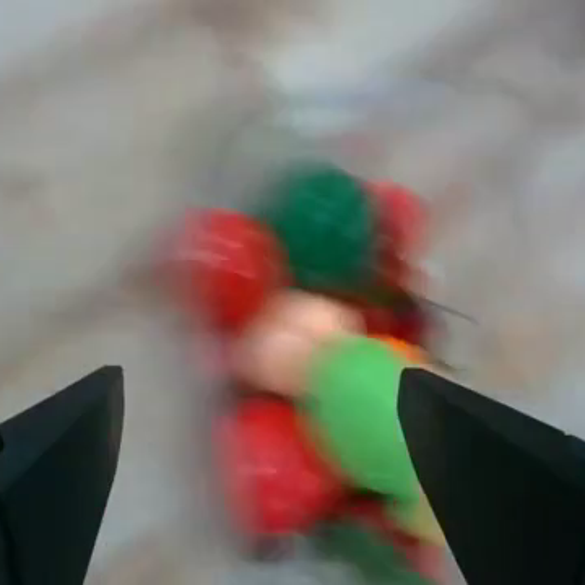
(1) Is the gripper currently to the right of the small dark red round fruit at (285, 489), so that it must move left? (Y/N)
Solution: N.
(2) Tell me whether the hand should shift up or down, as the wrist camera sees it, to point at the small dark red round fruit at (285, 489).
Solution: down
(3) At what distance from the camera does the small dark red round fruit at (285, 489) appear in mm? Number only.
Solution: 236
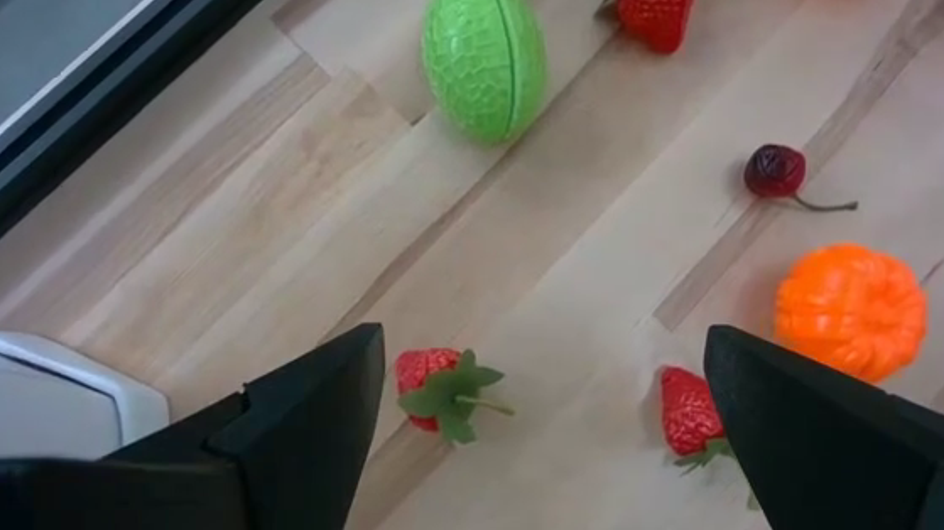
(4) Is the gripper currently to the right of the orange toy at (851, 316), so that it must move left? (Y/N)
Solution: N.
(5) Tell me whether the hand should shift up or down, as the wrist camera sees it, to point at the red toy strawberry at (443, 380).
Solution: down
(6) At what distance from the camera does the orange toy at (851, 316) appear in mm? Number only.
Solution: 194
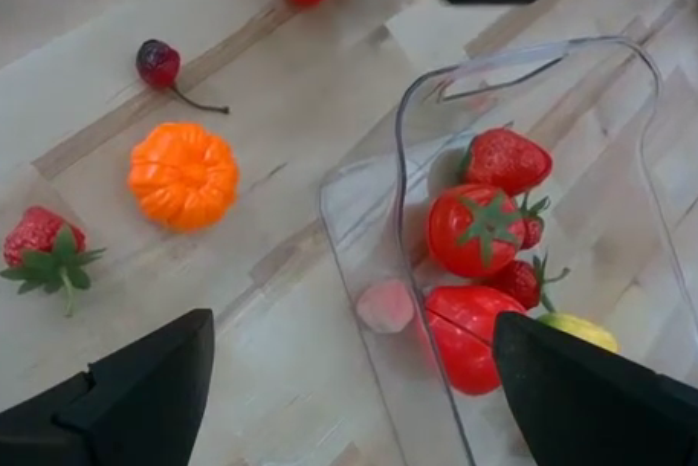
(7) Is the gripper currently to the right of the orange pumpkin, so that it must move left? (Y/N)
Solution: Y.
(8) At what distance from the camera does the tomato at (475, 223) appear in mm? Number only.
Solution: 269
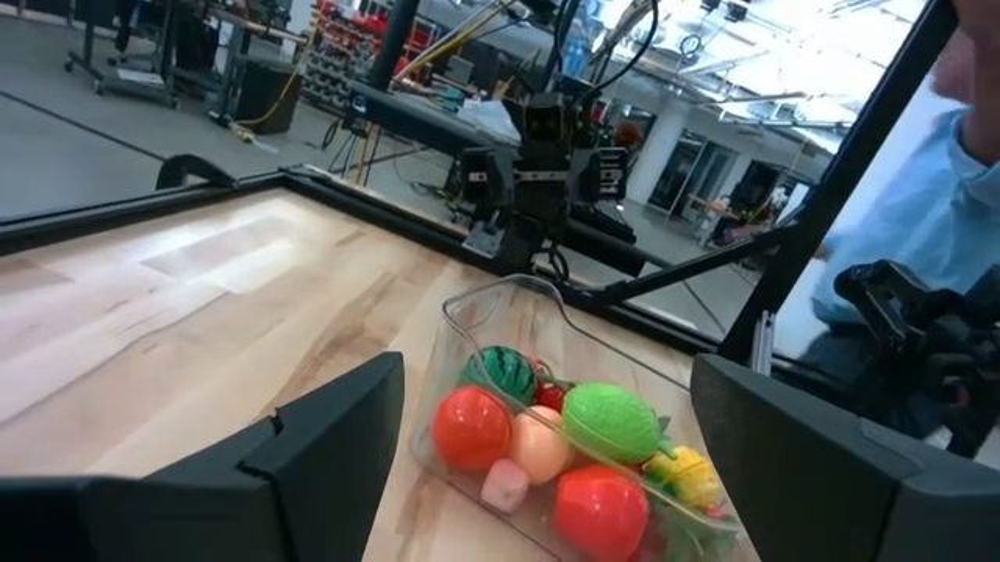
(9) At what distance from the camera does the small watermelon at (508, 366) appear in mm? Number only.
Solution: 328
